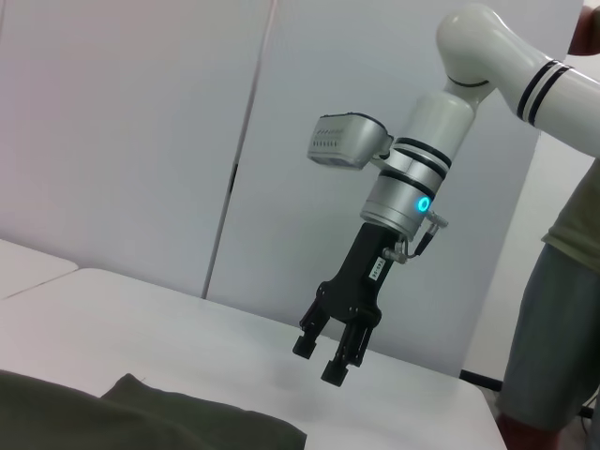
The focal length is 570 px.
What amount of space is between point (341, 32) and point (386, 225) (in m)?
0.357

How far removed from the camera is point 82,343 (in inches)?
23.63

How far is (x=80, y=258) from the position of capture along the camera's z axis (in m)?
0.855

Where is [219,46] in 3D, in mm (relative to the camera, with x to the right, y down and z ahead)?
(-100, -247, 779)

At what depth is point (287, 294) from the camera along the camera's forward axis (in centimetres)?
82.3

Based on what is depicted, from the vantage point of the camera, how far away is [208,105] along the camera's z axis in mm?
794

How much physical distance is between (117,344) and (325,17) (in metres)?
0.484

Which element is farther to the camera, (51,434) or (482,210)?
(482,210)

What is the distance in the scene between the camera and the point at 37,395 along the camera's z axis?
47.4 centimetres

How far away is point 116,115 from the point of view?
81.4 cm

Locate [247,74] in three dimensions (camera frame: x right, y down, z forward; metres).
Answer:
(-0.062, -0.210, 0.780)

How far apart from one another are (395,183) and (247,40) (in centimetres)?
36.8

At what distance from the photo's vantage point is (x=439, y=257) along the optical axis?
0.793 metres

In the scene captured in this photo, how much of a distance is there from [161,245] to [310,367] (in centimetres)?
29.6

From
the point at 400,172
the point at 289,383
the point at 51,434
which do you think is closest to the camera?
the point at 51,434

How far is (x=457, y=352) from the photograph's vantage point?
31.97 inches

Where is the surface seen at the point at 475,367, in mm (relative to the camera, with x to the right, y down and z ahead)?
(675, 515, 2133)

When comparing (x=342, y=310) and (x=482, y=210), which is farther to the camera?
(x=482, y=210)

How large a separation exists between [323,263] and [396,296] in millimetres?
112

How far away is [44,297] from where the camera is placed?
0.693m

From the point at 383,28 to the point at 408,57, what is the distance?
0.049 meters

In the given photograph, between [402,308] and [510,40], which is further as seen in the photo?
[402,308]

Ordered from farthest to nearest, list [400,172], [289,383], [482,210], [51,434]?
[482,210] > [289,383] > [400,172] > [51,434]
